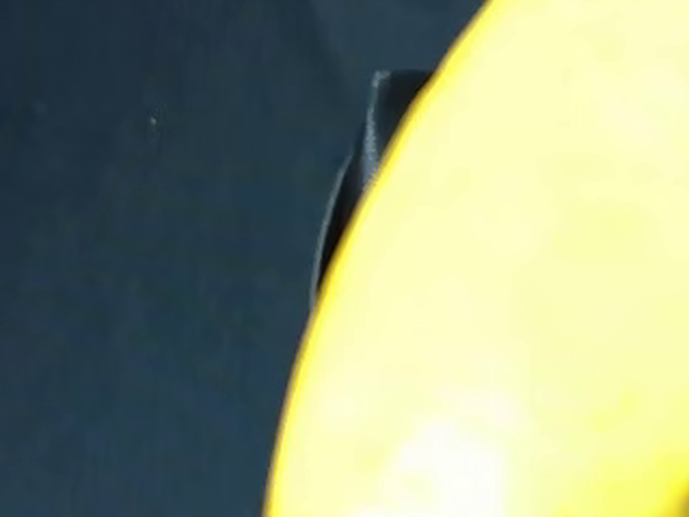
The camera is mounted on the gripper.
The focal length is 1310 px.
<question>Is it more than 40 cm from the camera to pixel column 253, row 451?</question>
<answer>no</answer>
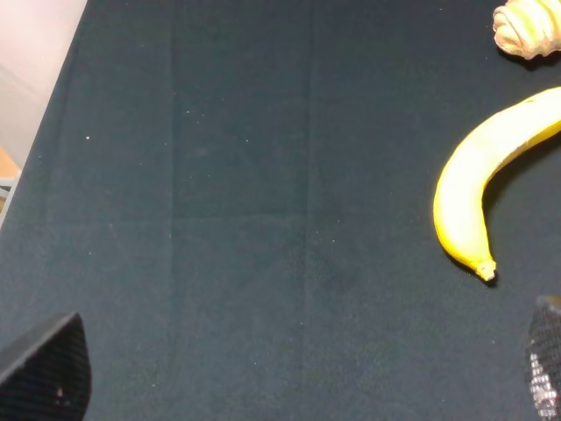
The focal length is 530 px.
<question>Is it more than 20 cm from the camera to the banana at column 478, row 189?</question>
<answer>yes</answer>
